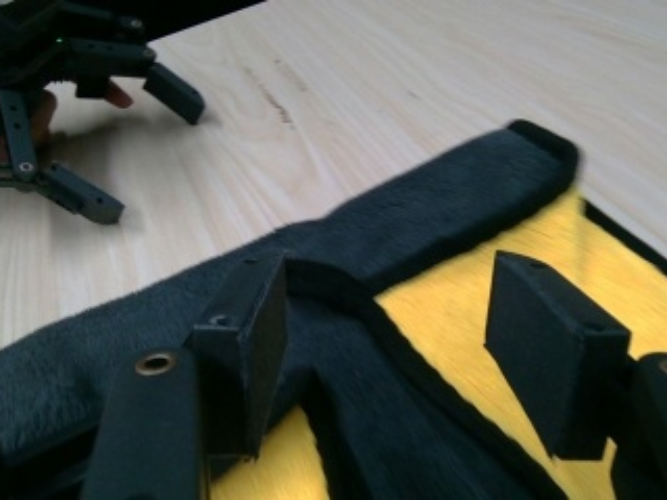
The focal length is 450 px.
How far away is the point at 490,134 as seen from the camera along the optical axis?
0.24 meters

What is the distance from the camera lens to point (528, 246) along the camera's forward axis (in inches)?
7.93

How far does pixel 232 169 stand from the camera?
0.28 m

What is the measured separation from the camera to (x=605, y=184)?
22.7 cm

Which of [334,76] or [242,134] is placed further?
[334,76]

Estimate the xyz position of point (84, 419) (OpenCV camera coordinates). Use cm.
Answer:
(-9.4, 6.4, 17.1)

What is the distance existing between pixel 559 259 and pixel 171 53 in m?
0.35

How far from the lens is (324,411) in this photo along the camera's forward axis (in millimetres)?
167

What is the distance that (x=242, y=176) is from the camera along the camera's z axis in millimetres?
274

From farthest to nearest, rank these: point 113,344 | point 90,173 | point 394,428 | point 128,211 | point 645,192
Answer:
point 90,173 → point 128,211 → point 645,192 → point 113,344 → point 394,428

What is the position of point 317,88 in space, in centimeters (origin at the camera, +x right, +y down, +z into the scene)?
(-1.1, -11.4, 32.1)

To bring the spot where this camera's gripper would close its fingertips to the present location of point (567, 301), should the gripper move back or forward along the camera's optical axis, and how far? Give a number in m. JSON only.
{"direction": "back", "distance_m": 0.035}

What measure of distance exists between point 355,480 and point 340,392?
0.100 feet

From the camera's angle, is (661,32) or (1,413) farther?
(661,32)

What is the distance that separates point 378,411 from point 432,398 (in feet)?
0.07

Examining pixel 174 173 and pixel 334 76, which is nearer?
pixel 174 173

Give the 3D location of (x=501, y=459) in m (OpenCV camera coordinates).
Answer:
(0.054, 0.068, 0.144)

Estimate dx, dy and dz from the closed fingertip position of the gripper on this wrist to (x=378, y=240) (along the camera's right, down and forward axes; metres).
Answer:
(0.010, -0.013, 0.100)

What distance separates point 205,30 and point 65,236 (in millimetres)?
242

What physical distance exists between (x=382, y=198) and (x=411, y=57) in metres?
0.16

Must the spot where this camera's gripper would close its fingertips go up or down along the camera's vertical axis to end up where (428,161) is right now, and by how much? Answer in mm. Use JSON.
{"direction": "up", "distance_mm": 56}

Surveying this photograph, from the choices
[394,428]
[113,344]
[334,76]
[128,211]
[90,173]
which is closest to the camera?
[394,428]

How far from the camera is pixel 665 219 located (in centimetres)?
20.7

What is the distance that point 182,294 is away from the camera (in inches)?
8.23

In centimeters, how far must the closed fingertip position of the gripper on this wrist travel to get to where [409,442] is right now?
7.3

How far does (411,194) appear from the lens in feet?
0.74

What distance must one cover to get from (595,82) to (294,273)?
231 millimetres
